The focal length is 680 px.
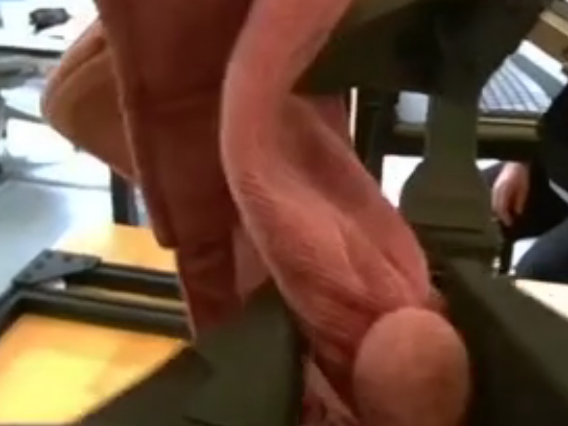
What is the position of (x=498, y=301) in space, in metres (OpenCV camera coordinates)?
(0.029, 0.012, 0.090)

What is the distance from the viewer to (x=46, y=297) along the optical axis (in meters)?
0.621

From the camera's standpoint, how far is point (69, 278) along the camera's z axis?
2.125ft

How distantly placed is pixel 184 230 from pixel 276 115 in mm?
35

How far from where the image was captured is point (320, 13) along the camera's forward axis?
99mm

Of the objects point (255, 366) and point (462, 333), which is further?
point (462, 333)

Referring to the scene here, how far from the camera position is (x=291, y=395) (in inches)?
3.41

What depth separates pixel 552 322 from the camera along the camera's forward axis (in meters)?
0.082

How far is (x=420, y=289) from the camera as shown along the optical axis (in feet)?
0.327

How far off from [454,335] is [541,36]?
133 millimetres

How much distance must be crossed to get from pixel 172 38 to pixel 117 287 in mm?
565

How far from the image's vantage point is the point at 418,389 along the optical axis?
88 mm

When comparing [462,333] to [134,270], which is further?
[134,270]

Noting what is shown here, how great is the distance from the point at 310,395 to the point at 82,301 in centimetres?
55.5

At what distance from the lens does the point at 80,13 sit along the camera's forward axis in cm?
195.6

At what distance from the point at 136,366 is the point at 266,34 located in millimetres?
511

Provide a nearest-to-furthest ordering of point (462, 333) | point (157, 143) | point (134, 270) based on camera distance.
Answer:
point (462, 333), point (157, 143), point (134, 270)

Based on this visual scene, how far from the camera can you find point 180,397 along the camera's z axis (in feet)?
0.216

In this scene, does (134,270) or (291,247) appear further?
(134,270)

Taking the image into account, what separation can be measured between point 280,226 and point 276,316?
0.013 metres

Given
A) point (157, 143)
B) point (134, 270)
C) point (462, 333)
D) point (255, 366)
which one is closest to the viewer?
point (255, 366)

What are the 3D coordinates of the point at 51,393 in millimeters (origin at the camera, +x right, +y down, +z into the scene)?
(-179, 139, 540)

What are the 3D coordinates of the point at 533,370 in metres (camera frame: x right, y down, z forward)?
(0.028, 0.017, 0.074)
